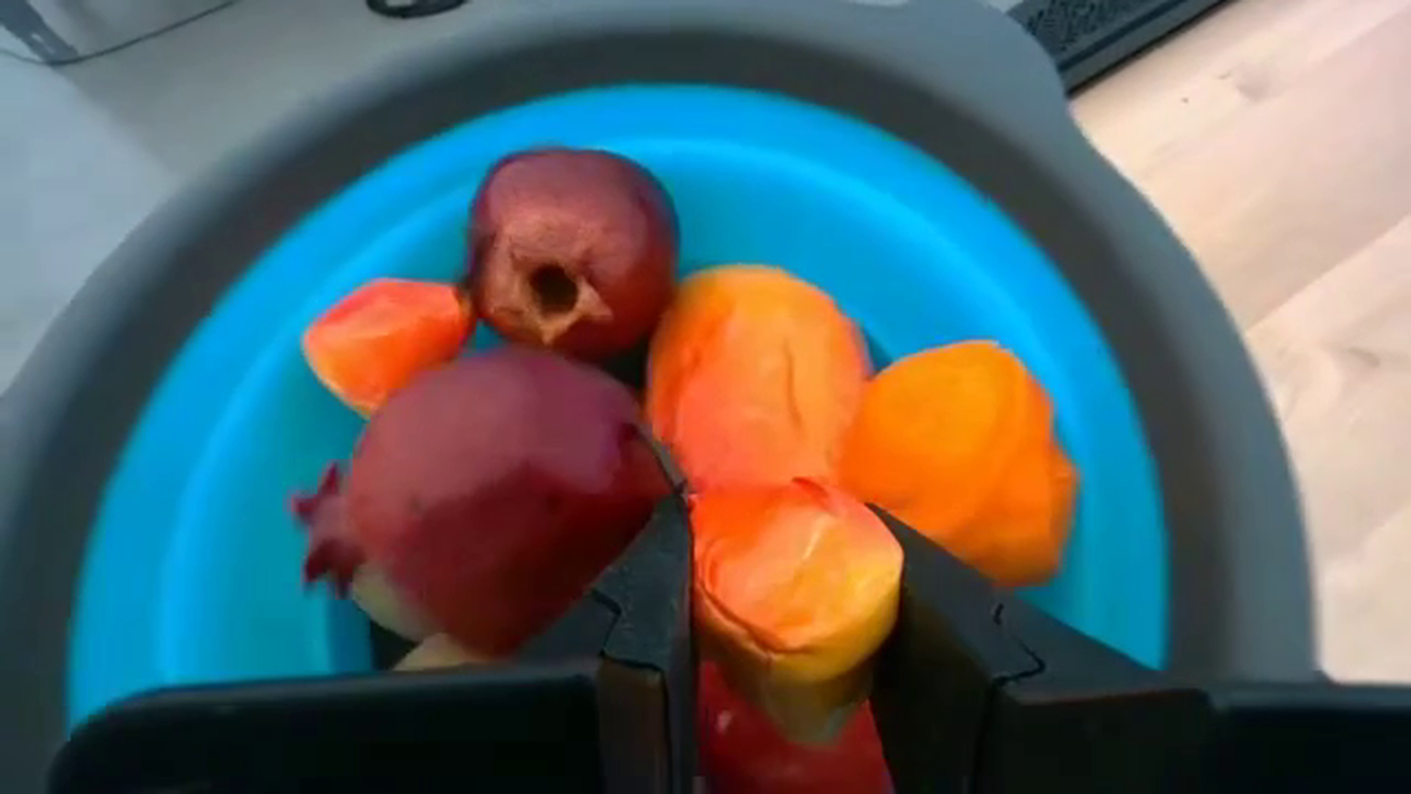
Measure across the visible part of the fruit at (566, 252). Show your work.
Actual size ≈ 4.1 cm
Opposite edges: (471, 245), (675, 260)
Size in the image = √((675 − 471)² + (260 − 245)²) = 205 px
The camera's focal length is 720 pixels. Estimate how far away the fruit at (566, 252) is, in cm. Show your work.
Depth = focal length × actual size / size in the image = 720 × 4.1 / 205 = 14.4 cm
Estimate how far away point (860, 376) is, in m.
0.136
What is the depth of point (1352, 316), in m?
0.336
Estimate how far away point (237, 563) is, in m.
0.138
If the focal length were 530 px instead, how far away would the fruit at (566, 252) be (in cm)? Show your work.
Depth = focal length × actual size / size in the image = 530 × 4.1 / 205 = 10.6 cm
